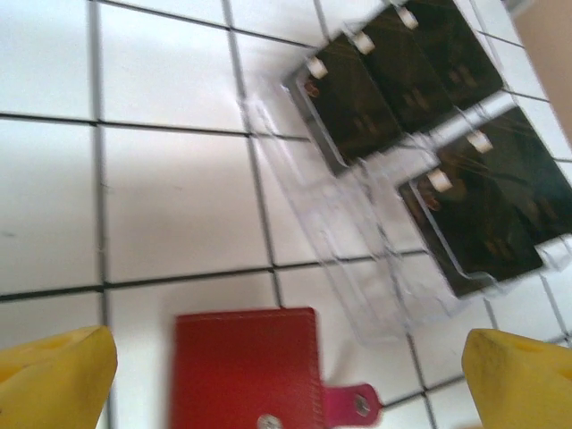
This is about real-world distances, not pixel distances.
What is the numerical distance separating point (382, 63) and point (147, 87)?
0.16 meters

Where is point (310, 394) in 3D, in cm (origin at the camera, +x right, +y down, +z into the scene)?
(1.2, 8.3, 16.4)

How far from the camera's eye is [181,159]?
230 mm

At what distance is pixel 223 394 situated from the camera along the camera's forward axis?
16.8 cm

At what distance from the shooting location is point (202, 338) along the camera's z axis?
179 mm

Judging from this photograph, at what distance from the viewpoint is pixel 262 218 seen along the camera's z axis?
24.1 cm

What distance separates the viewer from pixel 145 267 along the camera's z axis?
197 mm

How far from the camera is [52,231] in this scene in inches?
7.22

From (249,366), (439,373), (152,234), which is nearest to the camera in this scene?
(249,366)

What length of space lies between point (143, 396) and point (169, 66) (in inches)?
8.30

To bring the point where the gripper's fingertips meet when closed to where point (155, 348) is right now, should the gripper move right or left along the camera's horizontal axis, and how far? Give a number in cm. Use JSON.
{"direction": "left", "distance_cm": 7.0}

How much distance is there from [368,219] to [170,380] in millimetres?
180

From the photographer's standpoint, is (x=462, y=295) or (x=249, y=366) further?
(x=462, y=295)

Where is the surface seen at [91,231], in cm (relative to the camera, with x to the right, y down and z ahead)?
(-10.5, 0.8, 19.1)

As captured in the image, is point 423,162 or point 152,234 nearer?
point 152,234

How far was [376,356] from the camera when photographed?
0.24 meters

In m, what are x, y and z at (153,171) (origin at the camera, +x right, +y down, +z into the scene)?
(-0.081, -0.028, 0.218)

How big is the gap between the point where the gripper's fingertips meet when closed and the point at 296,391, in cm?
8.6

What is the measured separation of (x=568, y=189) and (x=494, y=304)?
144 mm

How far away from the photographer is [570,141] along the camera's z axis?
50.3cm

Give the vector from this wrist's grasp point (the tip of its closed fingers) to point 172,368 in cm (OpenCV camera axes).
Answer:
(-6.0, 4.5, 8.9)

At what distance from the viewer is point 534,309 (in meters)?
0.34

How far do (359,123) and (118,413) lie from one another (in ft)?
0.71

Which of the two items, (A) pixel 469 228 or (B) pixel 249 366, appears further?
(A) pixel 469 228

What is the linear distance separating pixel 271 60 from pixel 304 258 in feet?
0.56

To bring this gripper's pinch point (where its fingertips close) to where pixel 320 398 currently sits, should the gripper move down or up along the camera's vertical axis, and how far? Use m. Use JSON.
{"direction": "down", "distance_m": 0.050}

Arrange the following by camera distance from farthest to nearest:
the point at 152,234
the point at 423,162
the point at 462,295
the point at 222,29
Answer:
1. the point at 423,162
2. the point at 222,29
3. the point at 462,295
4. the point at 152,234
